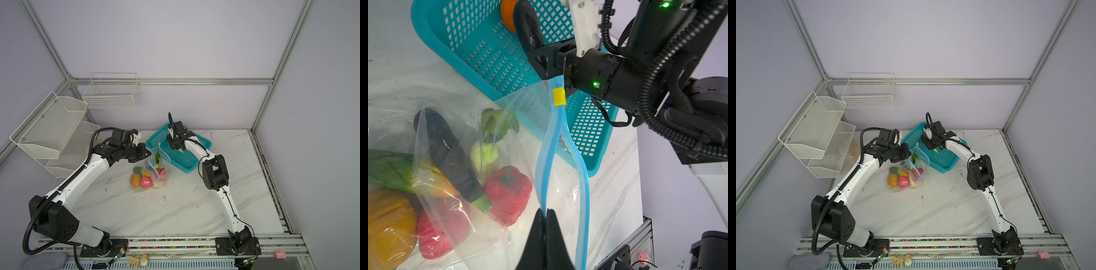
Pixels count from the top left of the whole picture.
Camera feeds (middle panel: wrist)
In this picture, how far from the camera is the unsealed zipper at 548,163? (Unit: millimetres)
95 millimetres

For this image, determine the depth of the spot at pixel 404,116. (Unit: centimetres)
21.7 centimetres

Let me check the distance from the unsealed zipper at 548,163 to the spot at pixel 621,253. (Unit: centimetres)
62.5 centimetres

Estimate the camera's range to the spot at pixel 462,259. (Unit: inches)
9.4 inches

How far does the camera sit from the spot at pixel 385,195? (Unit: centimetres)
17.2 centimetres

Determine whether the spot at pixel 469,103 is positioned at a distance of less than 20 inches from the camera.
yes

